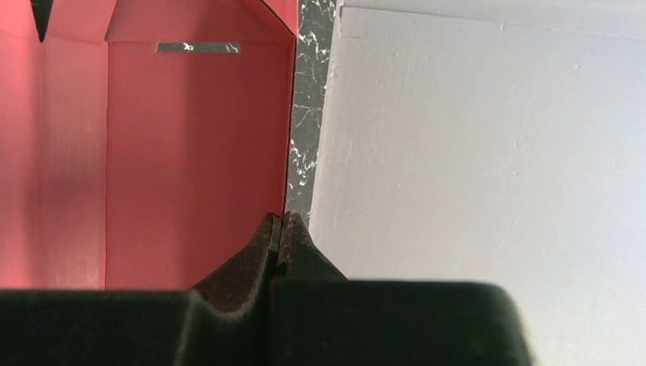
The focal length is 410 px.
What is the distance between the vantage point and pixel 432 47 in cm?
58.6

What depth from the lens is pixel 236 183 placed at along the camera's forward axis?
0.159 metres

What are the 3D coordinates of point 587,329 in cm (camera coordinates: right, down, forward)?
(37.1, 20.5, 59.0)

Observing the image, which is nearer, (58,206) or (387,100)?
(58,206)

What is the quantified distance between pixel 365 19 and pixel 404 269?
38.5 cm

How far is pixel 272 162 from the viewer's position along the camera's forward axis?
155mm

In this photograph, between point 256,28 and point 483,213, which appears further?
point 483,213

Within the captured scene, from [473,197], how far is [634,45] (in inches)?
10.83

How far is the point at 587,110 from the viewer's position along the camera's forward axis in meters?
0.549

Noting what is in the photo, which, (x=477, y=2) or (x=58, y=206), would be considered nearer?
(x=58, y=206)

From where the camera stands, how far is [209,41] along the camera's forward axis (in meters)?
0.151

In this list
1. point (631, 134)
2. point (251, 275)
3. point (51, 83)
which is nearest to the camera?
point (251, 275)

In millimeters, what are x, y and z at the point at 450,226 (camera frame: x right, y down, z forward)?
(189, 64, 614)

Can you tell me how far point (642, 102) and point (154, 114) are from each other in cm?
61.1

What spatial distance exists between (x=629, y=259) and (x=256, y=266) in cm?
64.3

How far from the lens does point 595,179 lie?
1.832 feet

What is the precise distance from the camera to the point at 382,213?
0.637m

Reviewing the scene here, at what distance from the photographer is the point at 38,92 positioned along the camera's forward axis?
131 mm

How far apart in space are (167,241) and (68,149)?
51 millimetres

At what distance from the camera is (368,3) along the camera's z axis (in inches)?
23.50

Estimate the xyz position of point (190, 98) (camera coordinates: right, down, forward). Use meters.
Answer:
(-0.052, -0.033, 0.155)

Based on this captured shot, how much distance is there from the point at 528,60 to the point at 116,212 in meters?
0.567

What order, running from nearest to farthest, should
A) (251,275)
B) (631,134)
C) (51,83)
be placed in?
(251,275), (51,83), (631,134)
